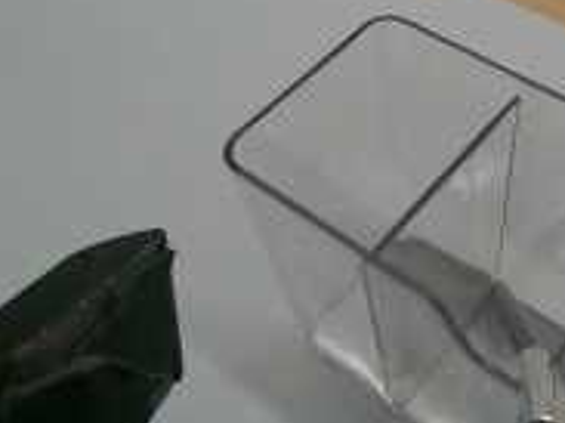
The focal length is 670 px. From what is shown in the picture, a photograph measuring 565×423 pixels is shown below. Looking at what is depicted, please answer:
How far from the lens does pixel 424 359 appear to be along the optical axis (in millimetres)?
153

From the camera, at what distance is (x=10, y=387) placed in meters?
0.066

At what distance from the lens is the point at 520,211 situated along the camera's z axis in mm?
192

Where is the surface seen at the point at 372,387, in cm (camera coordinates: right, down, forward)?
(2.9, 5.8, 21.8)

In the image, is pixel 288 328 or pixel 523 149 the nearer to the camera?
pixel 523 149

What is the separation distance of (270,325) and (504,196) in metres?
0.099

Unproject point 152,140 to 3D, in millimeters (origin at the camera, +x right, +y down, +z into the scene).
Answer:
(-53, -30, 307)

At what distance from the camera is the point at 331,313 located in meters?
0.187

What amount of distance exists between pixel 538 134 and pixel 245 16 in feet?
0.708

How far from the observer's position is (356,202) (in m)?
0.206

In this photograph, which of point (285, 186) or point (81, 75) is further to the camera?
point (81, 75)

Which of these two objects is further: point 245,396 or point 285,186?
point 245,396

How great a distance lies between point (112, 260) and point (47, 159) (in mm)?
241

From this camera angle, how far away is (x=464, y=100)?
6.81 inches

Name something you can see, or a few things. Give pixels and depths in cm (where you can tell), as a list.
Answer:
- organizer [307, 186]
- small makeup brush [541, 390]: 12.3 cm

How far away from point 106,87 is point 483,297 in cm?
20.2

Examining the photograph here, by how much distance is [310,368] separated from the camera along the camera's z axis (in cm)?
23.1

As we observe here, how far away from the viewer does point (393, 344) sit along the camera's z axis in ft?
0.528
